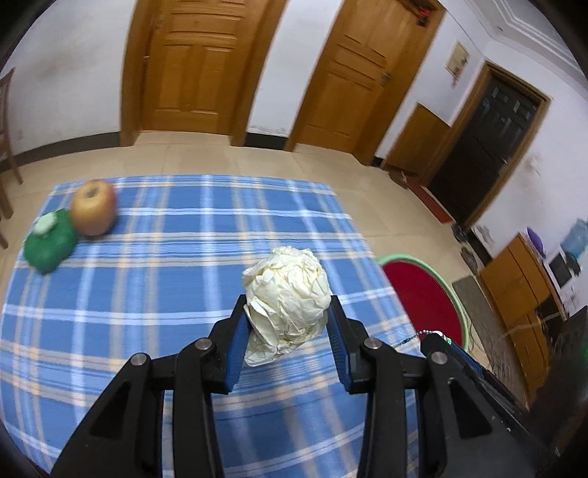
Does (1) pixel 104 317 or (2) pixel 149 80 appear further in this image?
(2) pixel 149 80

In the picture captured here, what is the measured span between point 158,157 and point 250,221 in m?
1.370

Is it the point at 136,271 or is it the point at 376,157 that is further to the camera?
the point at 376,157

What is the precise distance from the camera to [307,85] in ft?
4.539

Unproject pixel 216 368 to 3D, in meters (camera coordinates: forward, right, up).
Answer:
(0.066, -0.026, -0.043)

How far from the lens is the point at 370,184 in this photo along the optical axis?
1.899 meters

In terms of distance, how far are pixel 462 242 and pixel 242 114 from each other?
238.9 centimetres

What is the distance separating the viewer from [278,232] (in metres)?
0.310

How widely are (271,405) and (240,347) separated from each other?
0.124 metres

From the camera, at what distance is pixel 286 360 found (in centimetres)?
19.6

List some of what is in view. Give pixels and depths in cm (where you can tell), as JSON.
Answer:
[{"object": "blue plaid cloth", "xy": [154, 279], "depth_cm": 20.5}, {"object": "apple", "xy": [93, 213]}]

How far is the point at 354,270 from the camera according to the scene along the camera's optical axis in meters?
0.308

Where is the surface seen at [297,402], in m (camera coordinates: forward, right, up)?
(0.170, 0.005, -0.145)

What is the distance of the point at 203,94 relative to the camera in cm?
138.4

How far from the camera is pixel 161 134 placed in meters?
1.454

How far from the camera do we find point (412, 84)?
1495mm

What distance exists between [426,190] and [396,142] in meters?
0.819

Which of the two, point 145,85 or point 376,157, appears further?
point 376,157
